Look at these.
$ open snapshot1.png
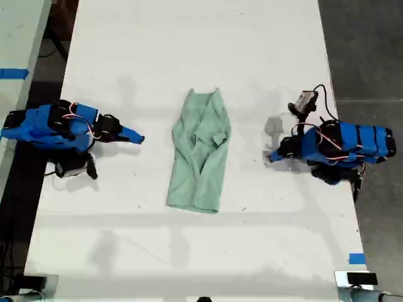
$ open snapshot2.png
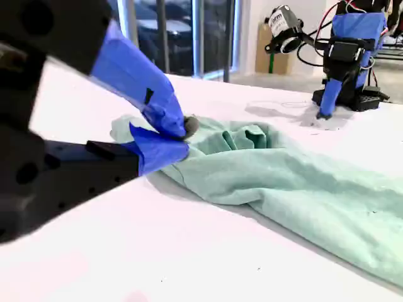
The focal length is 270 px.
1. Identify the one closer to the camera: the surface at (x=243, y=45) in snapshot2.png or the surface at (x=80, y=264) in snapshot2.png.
The surface at (x=80, y=264) in snapshot2.png.
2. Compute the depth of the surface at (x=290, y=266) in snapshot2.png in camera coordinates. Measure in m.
0.170 meters.
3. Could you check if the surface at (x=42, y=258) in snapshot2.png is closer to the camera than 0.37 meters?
Yes.
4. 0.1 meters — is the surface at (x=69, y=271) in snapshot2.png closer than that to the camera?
No.
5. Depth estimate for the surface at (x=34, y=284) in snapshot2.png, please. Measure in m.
0.154 meters.
